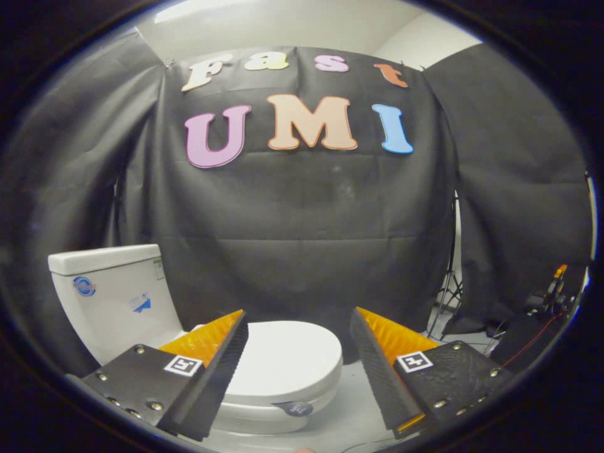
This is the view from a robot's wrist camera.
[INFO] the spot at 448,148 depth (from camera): 80.5 centimeters
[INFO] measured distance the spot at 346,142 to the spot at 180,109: 87.0 centimeters
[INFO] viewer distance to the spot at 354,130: 77.3 centimeters
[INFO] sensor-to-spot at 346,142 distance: 76.5 centimeters
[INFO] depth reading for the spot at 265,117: 75.9 centimeters
